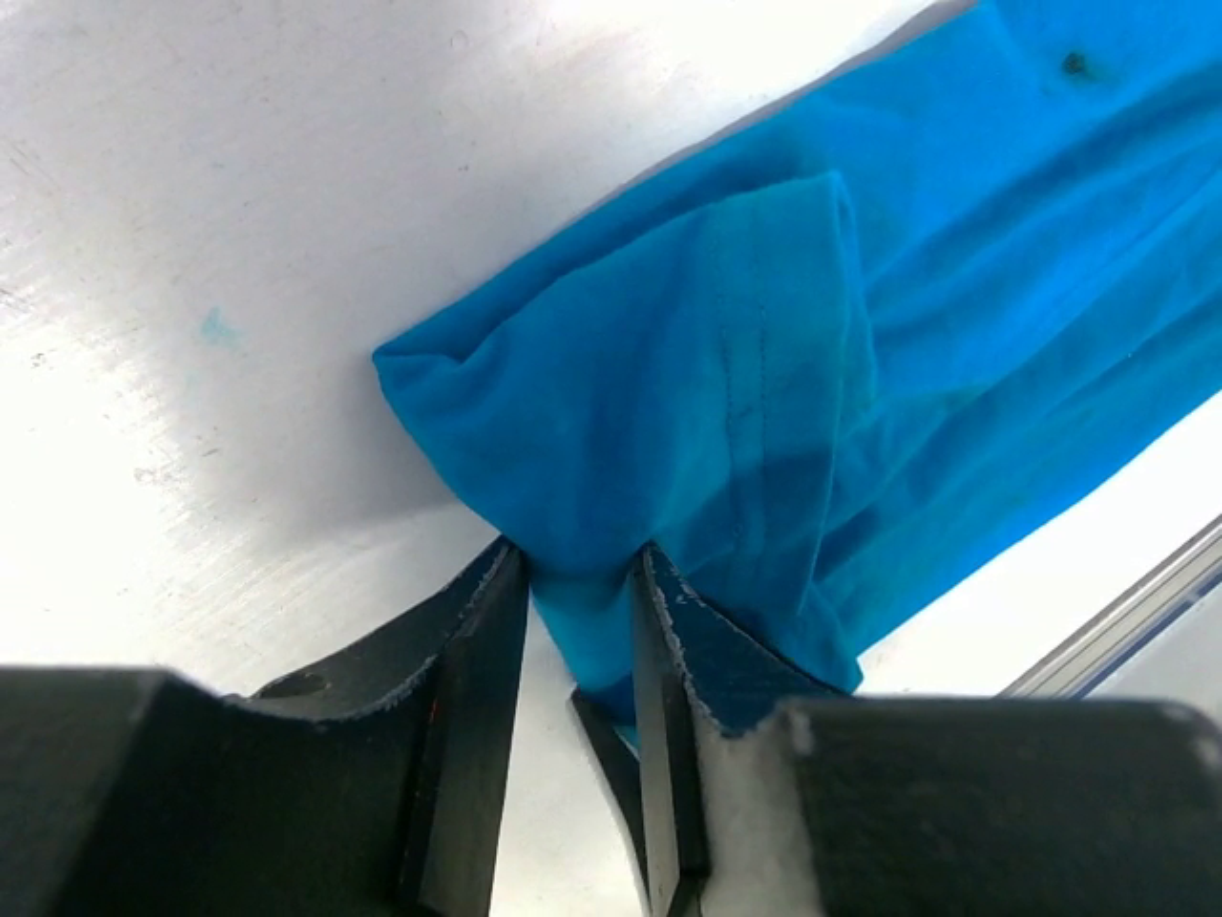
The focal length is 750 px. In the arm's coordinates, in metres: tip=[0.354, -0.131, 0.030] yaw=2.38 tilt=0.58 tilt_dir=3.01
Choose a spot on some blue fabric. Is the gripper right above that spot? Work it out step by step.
Blue fabric: at (833, 358)
Going straight down, the gripper lands at: (578, 552)
Gap right in the image ≈ 0.054 m
Gap up in the image ≈ 0.033 m
Image right, in the arm's axes = (cos(yaw), sin(yaw)) = (cos(2.38), sin(2.38)) = (-0.724, 0.690)
Image up, in the arm's axes = (-sin(yaw), cos(yaw)) = (-0.690, -0.724)
Move = gap right × image right + gap up × image up = 0.054 × (-0.724, 0.690) + 0.033 × (-0.690, -0.724) = (-0.062, 0.013) m
Goal = tip + move = (0.354, -0.131) + (-0.062, 0.013) = (0.292, -0.118) m
Length of the move = √((-0.062)² + 0.013²) = 0.063 m
Lined up (within 0.02 m)? 0.063 ≥ 0.02, so no
